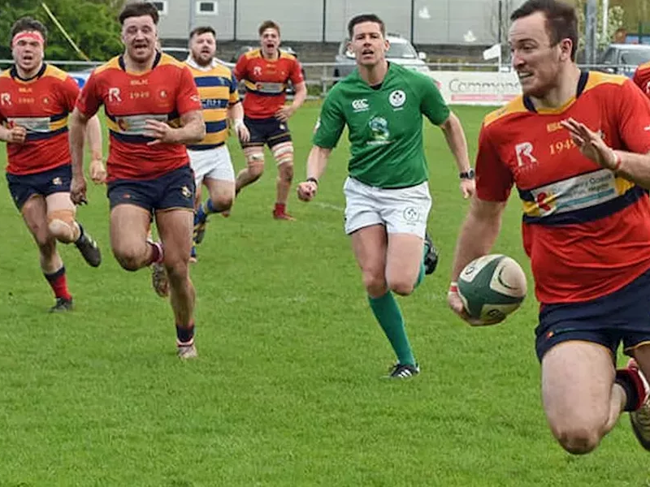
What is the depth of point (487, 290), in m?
6.715
